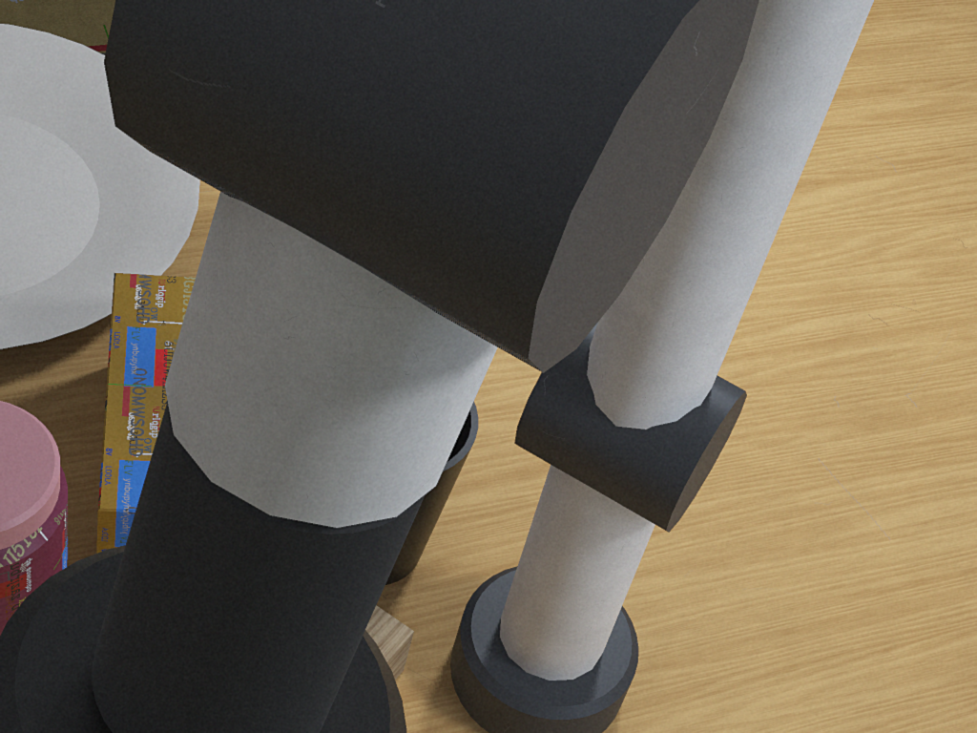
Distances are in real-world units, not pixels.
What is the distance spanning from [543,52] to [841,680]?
684 millimetres

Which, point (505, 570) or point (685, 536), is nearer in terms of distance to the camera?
point (505, 570)

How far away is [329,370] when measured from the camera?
260 mm

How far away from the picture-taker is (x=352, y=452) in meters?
0.271

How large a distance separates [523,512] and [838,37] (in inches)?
15.48

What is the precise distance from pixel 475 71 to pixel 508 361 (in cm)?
73.2

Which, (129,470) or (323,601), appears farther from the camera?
(129,470)

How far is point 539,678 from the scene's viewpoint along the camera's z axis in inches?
31.15

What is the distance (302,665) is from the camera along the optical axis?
31.0 centimetres

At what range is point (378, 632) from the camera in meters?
0.796

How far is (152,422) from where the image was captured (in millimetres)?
803

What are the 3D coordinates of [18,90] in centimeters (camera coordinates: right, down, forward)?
(-25.0, -14.7, 100.3)

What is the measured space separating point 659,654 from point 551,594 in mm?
122

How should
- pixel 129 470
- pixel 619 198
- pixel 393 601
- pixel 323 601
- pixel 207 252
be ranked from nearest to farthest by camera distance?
pixel 619 198 < pixel 207 252 < pixel 323 601 < pixel 129 470 < pixel 393 601

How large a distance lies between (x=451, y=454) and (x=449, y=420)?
0.545m

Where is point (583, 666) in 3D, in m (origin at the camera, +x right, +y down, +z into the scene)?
(0.040, 0.126, 0.790)

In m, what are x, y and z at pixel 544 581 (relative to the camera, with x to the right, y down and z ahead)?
(0.022, 0.085, 0.748)

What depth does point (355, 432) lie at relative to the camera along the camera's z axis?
0.881 feet

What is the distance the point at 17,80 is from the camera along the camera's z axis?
1.005 m

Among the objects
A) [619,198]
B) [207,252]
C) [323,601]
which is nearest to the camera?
[619,198]

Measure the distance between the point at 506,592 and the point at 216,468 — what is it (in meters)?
0.546

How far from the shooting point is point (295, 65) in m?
0.226
